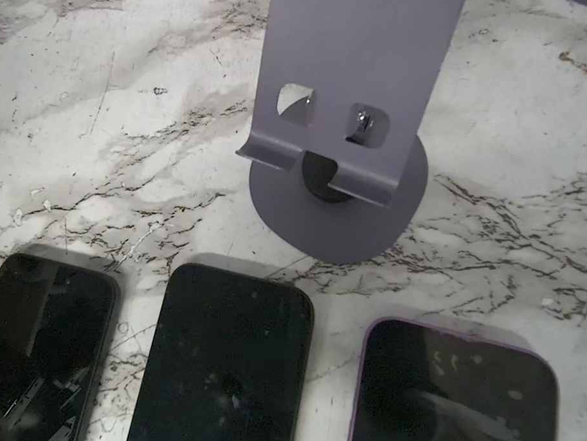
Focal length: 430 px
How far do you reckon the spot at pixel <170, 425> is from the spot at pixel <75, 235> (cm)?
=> 10.8 centimeters
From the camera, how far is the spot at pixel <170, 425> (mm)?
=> 190 millimeters
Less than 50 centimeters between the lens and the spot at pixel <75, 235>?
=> yes
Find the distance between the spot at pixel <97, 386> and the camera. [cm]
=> 20.4 centimeters
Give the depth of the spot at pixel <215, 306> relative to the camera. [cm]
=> 20.3 centimeters
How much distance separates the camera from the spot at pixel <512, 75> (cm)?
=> 23.5 centimeters
